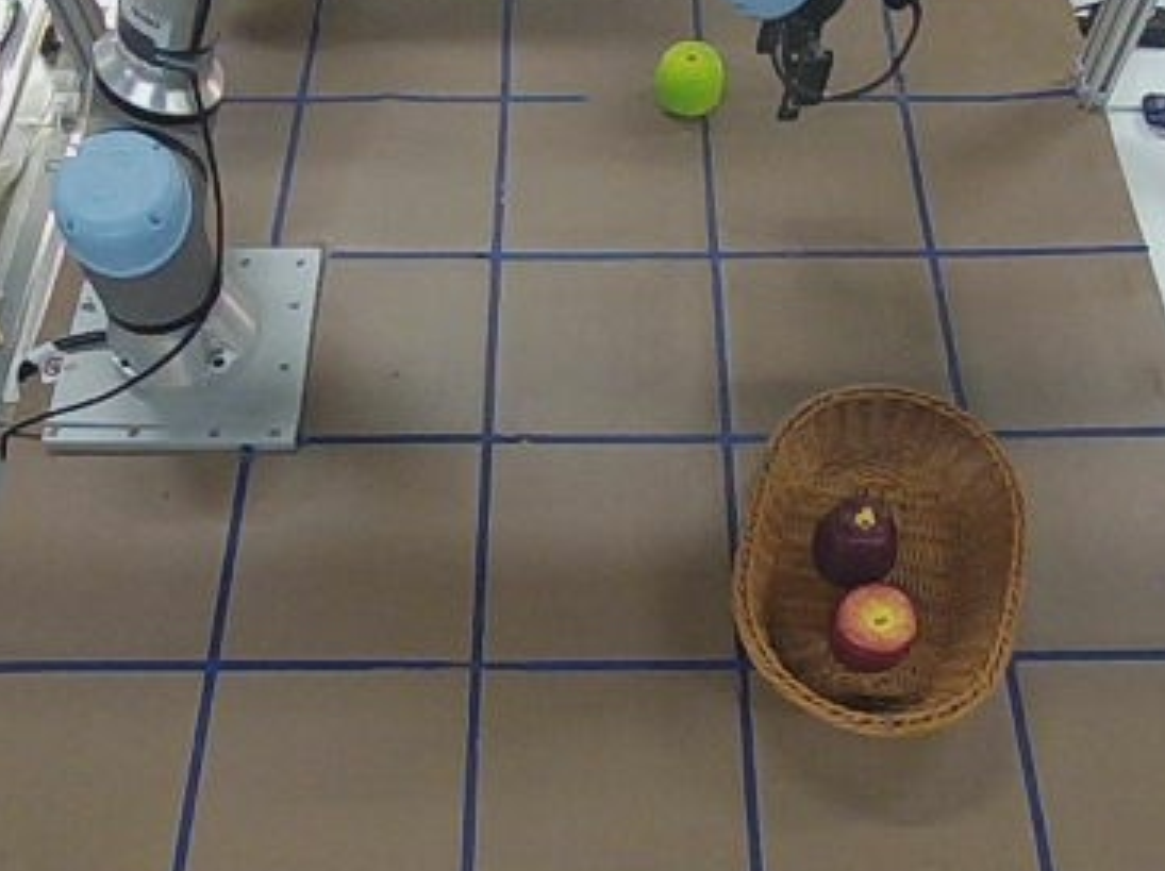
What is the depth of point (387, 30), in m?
1.487
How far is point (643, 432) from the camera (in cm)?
118.5
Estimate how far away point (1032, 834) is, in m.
0.984
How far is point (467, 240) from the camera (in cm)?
131.0
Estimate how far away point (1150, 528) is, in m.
1.124
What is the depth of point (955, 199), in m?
1.340
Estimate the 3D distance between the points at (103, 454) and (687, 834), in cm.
68.0
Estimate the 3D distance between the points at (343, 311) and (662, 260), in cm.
35.1
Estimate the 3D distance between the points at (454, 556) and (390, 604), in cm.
7.5
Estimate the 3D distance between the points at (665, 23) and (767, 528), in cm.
76.0
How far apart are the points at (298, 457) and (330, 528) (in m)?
0.090
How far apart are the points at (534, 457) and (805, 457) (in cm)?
26.6
